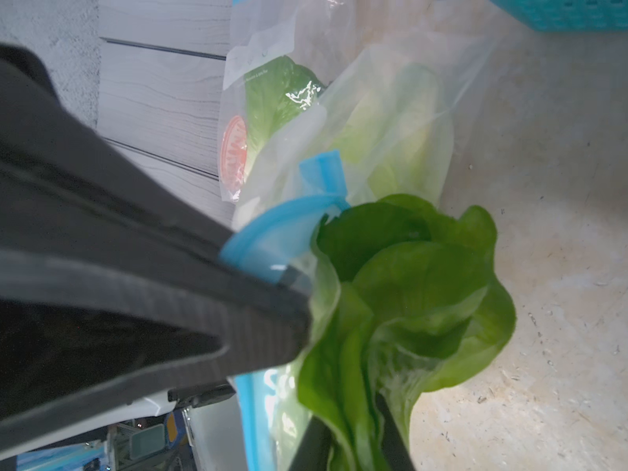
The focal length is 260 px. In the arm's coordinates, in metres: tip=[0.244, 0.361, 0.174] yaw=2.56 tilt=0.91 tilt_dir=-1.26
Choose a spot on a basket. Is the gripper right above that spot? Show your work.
Basket: pixel (548, 15)
Spot straight below the gripper: (497, 328)
Gap right in the image ≈ 0.041 m
Gap up in the image ≈ 0.192 m
Image right, in the arm's axes = (cos(yaw), sin(yaw)) = (cos(2.56), sin(2.56)) = (-0.836, 0.549)
Image up, in the arm's axes = (-sin(yaw), cos(yaw)) = (-0.549, -0.836)
Move = gap right · image right + gap up · image up = 0.041 · (-0.836, 0.549) + 0.192 · (-0.549, -0.836) = (-0.140, -0.138) m
Target = tip + move = (0.244, 0.361) + (-0.140, -0.138) = (0.104, 0.223) m
Distance to move = √((-0.140)² + (-0.138)²) = 0.197 m
Lined up (within 0.02 m)? 0.197 ≥ 0.02, so no
